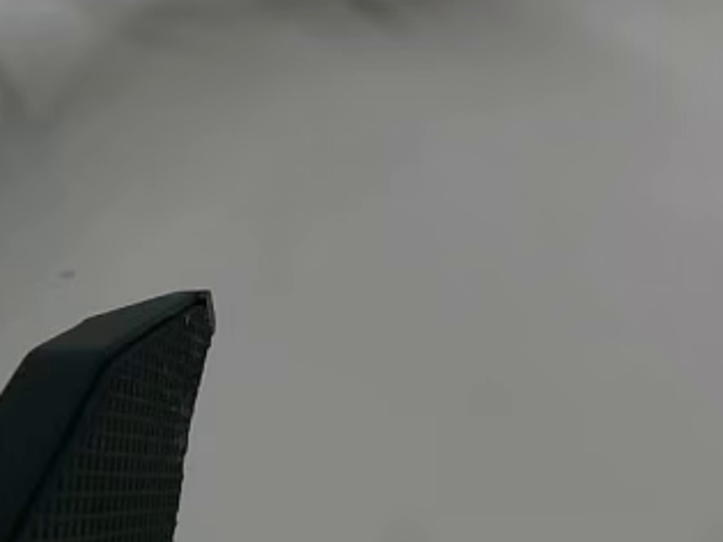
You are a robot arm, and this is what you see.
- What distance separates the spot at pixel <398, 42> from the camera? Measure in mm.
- 369 mm
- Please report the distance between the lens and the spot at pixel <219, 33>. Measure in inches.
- 15.1 in
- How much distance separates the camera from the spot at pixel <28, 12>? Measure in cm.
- 40.9 cm
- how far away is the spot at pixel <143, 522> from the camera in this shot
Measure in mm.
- 82 mm
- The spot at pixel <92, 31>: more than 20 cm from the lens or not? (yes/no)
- Yes
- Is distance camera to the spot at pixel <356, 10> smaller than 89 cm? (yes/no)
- Yes
